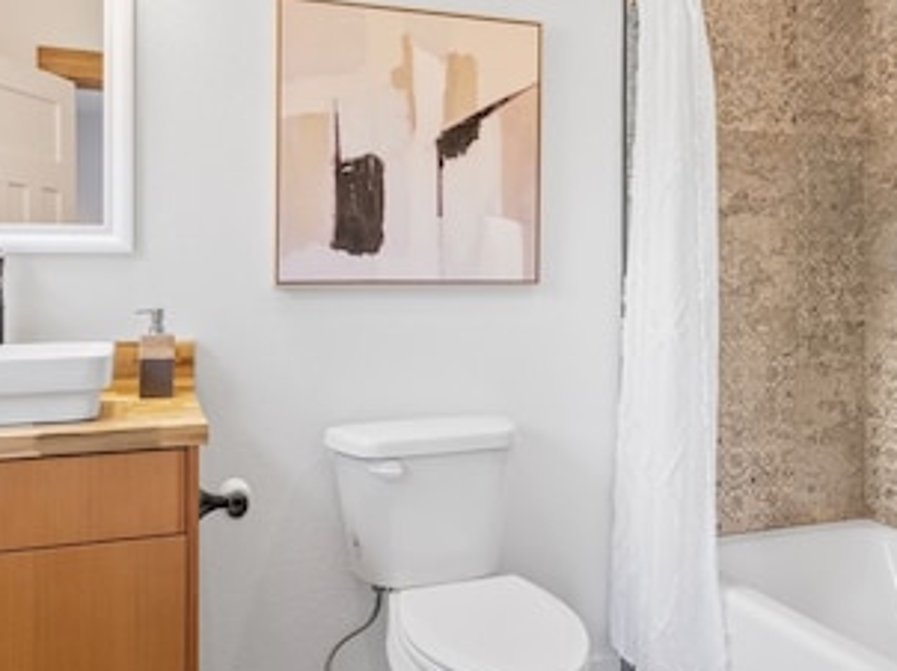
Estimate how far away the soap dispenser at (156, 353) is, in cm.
179.5
